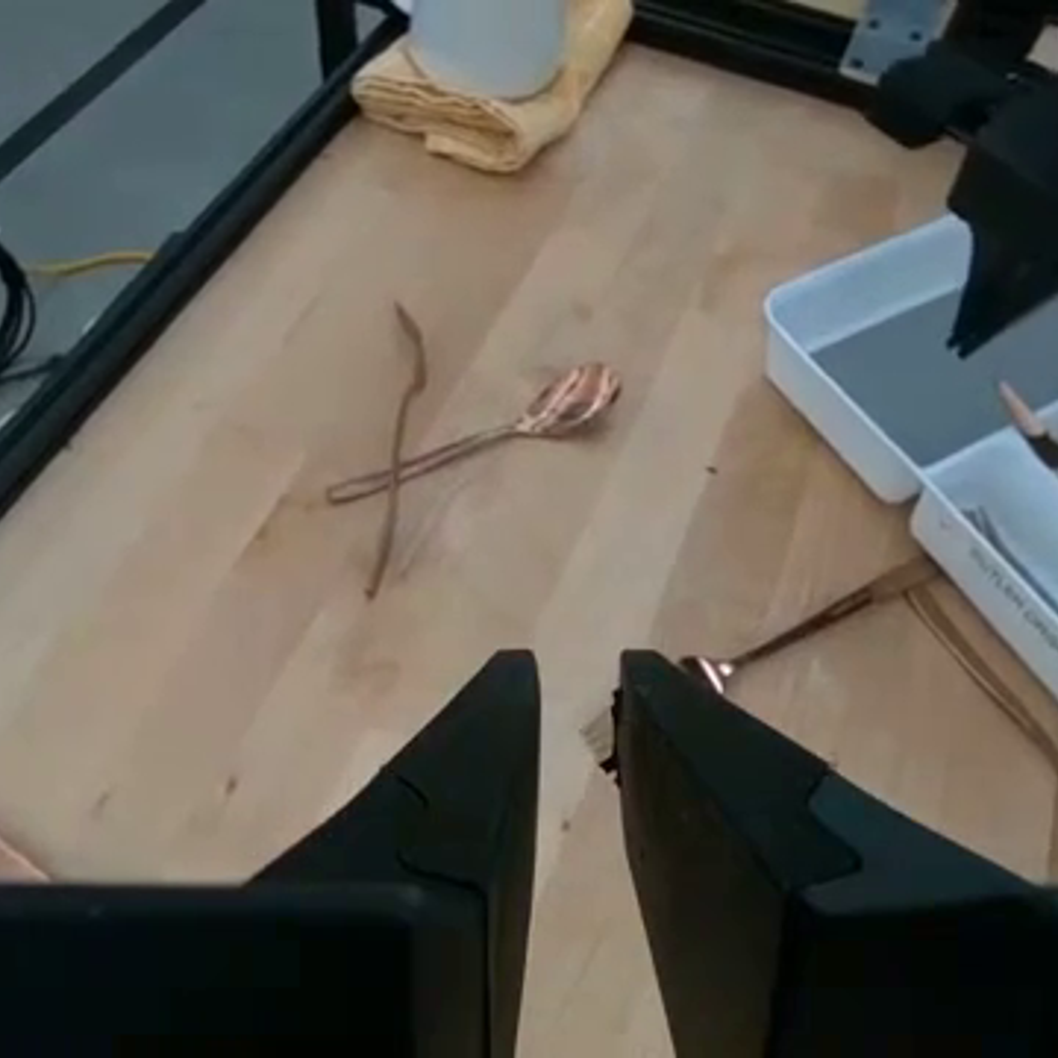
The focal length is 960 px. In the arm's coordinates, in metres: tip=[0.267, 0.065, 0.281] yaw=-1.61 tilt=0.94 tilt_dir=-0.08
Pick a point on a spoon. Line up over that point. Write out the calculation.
Spoon: pixel (577, 398)
Going straight down, the gripper lands at: (481, 1030)
Offset right in the image ~ 0.045 m
Offset up in the image ~ 0.291 m
Image right, in the arm's axes = (cos(yaw), sin(yaw)) = (cos(-1.61), sin(-1.61)) = (-0.039, -0.999)
Image up, in the arm's axes = (-sin(yaw), cos(yaw)) = (0.999, -0.039)
Move = offset right * image right + offset up * image up = 0.045 * (-0.039, -0.999) + 0.291 * (0.999, -0.039) = (0.289, -0.056) m
Goal = tip + move = (0.267, 0.065) + (0.289, -0.056) = (0.556, 0.009) m
Length of the move = sqrt(0.289**2 + (-0.056)**2) = 0.294 m
Lined up already (within 0.02 m)? 0.294 >= 0.02, so no
